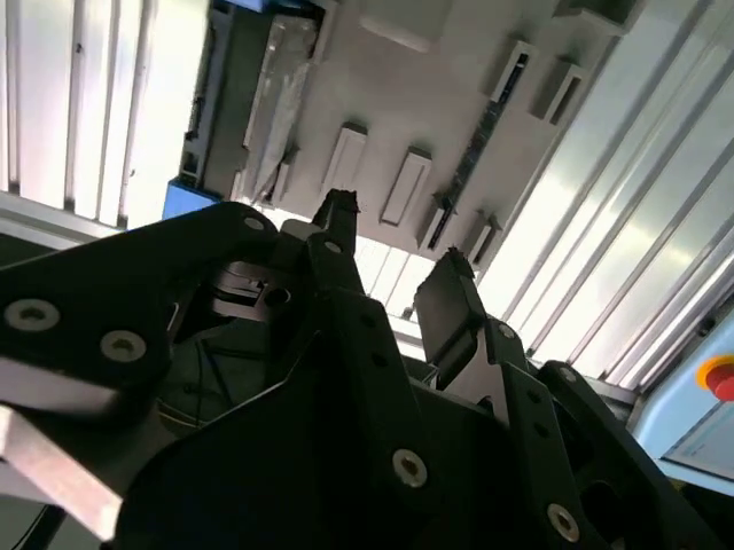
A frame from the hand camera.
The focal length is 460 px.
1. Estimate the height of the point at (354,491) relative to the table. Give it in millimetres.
285 mm
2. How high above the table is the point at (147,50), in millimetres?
0 mm
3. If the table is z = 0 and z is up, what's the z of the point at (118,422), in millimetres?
281 mm
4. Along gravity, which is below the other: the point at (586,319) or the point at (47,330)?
the point at (586,319)
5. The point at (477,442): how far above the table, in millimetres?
267 mm
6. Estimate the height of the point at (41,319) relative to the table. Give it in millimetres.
274 mm
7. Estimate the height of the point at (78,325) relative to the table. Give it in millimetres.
273 mm
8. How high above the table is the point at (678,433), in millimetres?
34 mm
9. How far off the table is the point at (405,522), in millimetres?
290 mm
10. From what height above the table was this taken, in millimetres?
325 mm
